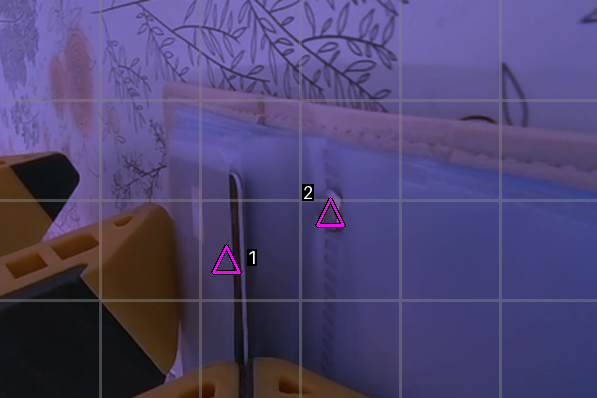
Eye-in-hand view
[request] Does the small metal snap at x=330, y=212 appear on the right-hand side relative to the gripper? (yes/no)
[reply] yes
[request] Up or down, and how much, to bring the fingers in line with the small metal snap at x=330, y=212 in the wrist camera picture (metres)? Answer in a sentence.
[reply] Nudge it 0.026 meters up.
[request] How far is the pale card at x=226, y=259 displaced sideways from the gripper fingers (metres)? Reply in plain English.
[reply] 0.004 meters to the left to line up with the pale card at x=226, y=259.
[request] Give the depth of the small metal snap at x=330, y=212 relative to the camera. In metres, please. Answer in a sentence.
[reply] That's 0.095 meters.
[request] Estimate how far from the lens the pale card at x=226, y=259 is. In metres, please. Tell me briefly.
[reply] 0.114 meters or so.
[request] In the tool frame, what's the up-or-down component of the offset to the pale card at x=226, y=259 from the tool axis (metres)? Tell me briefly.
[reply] Should be 0.008 meters up.
